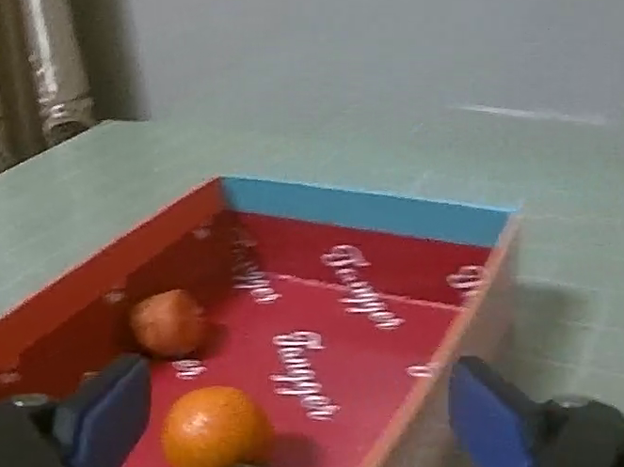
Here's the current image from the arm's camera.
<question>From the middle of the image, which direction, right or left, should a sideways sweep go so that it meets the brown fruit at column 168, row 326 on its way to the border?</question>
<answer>Left</answer>
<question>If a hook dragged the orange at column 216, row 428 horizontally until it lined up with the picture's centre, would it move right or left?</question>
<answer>Right</answer>
